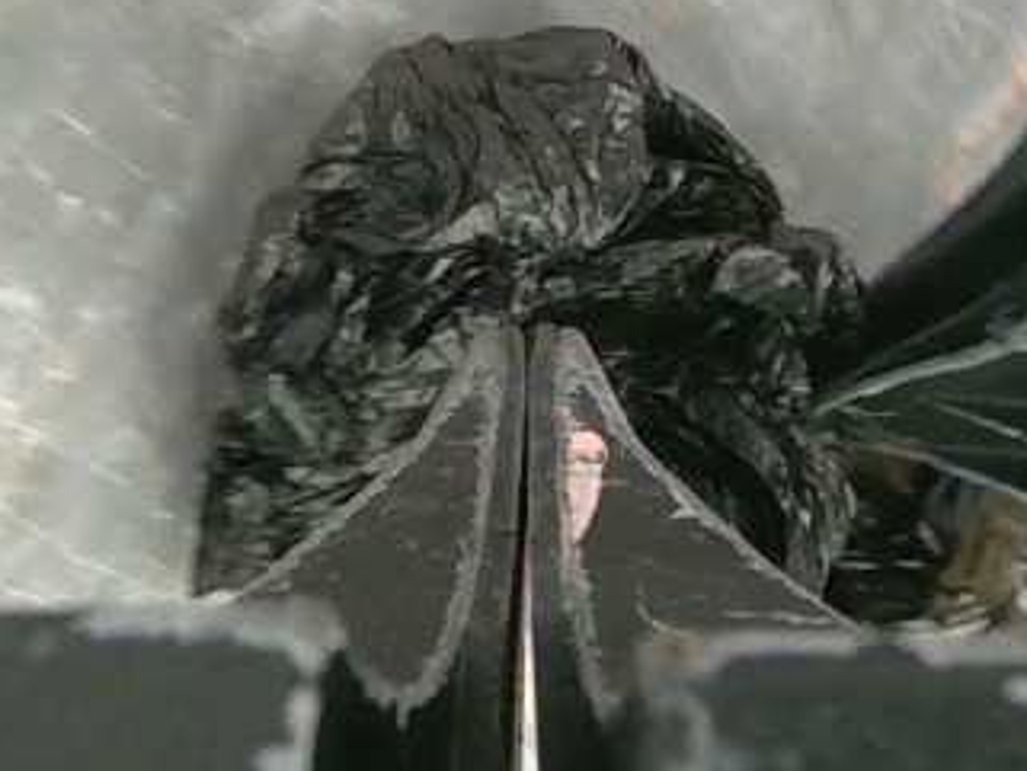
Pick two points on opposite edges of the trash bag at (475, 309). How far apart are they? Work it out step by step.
Physical size ≈ 15.4 cm
Edge pixels: (220, 311), (860, 307)
Size in the image = √((860 − 220)² + (311 − 307)²) = 640 px
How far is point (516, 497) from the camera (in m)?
0.099
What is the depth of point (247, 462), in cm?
31.3
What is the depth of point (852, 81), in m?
0.435
